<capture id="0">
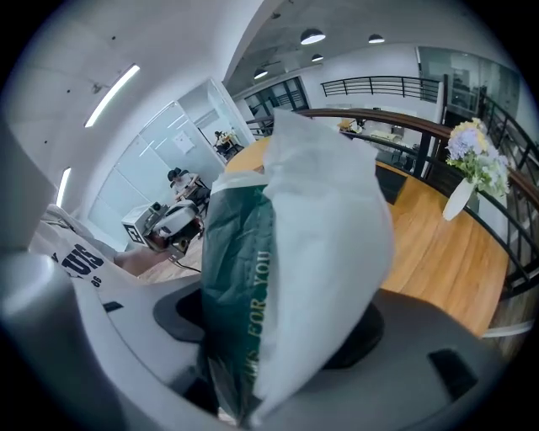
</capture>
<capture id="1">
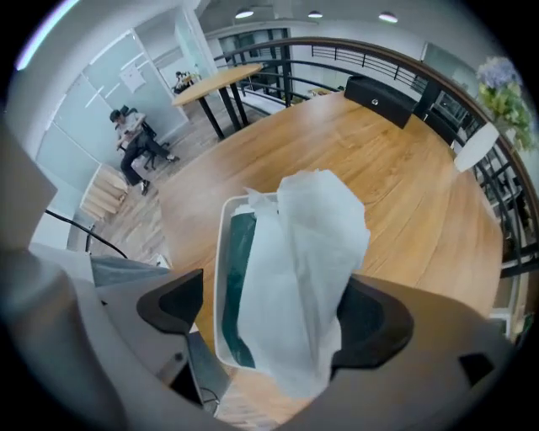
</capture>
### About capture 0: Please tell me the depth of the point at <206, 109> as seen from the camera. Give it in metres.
In camera coordinates, the point at <206, 109> has a depth of 3.93 meters.

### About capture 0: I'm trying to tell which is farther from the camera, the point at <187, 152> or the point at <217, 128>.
Looking at the point at <187, 152> and the point at <217, 128>, the one further back is the point at <217, 128>.

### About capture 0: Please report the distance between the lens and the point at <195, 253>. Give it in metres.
In camera coordinates, the point at <195, 253> has a depth of 2.16 meters.

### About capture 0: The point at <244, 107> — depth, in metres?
Looking through the camera, the point at <244, 107> is about 4.79 meters away.

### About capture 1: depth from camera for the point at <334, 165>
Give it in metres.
The distance from the camera to the point at <334, 165> is 0.24 meters.

